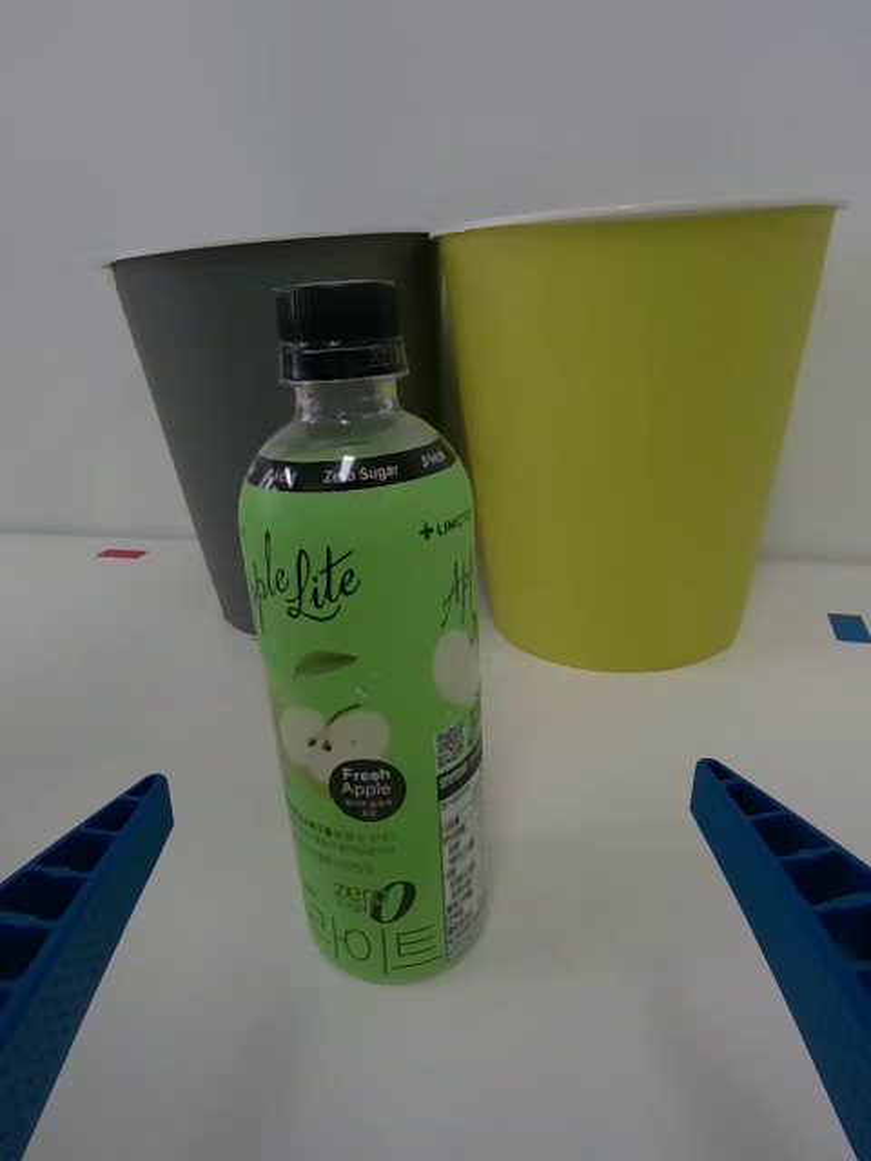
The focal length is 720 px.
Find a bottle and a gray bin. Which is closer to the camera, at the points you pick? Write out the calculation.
Bottle: at (358, 546), depth ~ 16.5 cm
Gray bin: at (207, 345), depth ~ 36.8 cm
Compare the depths: 16.5 < 36.8
Closer to the camera: bottle
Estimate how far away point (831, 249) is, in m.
0.441
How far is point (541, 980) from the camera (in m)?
0.225
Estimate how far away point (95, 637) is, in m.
0.477
